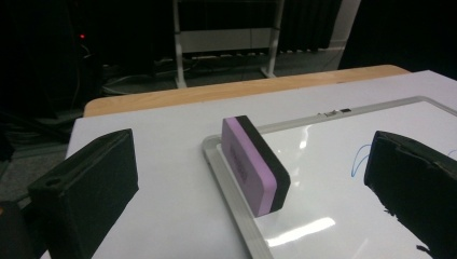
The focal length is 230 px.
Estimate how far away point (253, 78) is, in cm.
192.6
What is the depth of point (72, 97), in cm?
128.7
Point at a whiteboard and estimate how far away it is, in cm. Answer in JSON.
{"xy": [332, 223], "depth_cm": 22.5}
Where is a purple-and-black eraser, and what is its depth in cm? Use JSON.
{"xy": [259, 171], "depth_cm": 20.6}
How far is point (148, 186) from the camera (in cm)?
26.0
